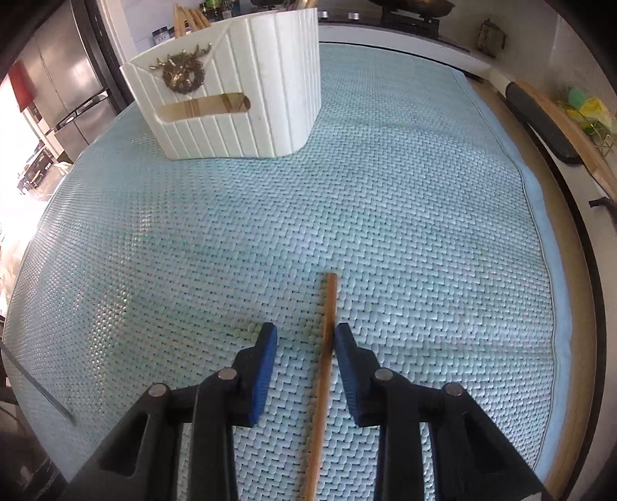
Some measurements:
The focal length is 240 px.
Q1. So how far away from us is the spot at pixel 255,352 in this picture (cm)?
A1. 9.1

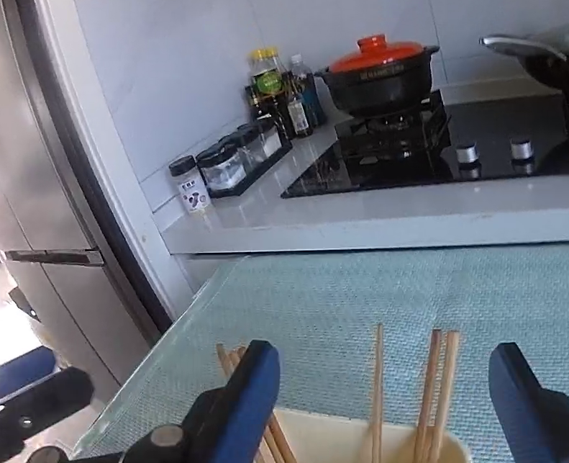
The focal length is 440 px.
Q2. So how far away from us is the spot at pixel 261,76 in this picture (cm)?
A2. 108.2

